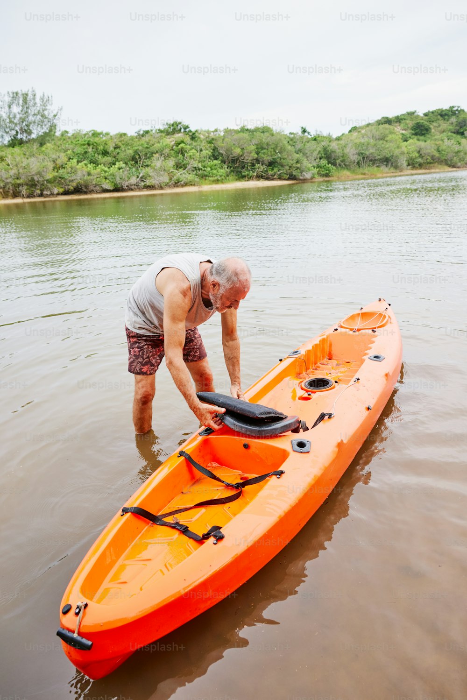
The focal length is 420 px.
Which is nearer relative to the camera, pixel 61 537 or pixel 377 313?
pixel 61 537

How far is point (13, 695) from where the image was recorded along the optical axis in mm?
2131

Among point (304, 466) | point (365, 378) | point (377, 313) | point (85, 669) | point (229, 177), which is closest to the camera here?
point (85, 669)

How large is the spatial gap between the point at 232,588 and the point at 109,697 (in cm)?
79

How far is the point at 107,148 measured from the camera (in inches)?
1751

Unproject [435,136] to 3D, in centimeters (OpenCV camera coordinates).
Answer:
(3651, -3858, 7594)

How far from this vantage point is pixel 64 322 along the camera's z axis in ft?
25.2

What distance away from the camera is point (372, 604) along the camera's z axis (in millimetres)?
2543

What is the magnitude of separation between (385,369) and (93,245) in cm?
1256

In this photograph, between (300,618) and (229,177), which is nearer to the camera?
(300,618)

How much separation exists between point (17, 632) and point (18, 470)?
1666mm

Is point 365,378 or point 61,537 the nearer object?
point 61,537

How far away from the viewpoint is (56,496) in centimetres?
356

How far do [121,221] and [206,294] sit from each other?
18.8 meters

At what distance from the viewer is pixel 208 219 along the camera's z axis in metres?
19.7

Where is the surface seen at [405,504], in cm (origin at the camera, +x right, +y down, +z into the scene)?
(134, 120, 328)

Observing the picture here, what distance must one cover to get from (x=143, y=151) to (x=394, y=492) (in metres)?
47.4

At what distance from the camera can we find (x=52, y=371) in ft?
19.1

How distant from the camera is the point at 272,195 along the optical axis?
31.6 metres

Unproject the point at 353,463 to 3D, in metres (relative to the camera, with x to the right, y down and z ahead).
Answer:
(1.08, 1.01, 3.78)

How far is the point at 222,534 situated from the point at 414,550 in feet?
4.46

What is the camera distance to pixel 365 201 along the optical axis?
2309 cm

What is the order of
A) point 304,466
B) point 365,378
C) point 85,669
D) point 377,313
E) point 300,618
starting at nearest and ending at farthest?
point 85,669
point 300,618
point 304,466
point 365,378
point 377,313
